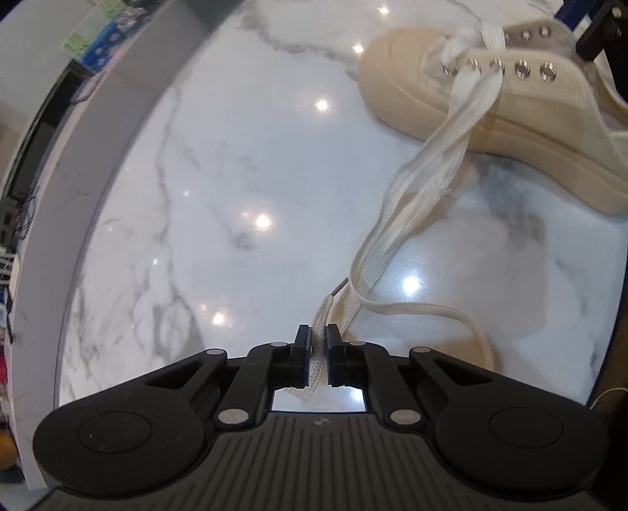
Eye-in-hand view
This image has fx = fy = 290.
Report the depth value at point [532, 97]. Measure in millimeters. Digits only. 107
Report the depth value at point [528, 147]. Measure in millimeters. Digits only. 144
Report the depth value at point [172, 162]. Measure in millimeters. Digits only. 295
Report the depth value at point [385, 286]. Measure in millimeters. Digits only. 192
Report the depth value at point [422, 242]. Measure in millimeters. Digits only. 190
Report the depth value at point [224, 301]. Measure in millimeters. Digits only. 231
